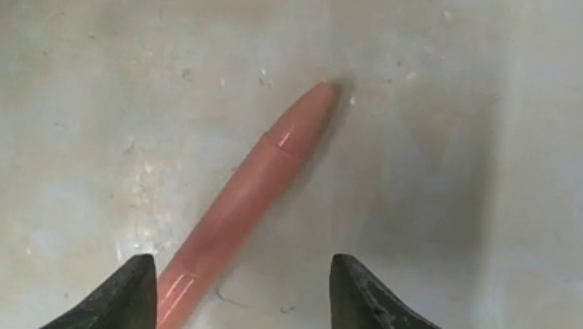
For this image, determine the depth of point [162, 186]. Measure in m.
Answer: 0.169 m
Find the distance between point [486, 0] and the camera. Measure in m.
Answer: 0.141 m
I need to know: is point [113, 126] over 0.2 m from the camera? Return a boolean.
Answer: false
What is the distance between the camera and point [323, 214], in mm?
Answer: 157 mm
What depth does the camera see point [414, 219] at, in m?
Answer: 0.151 m
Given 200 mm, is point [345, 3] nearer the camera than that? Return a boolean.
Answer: true
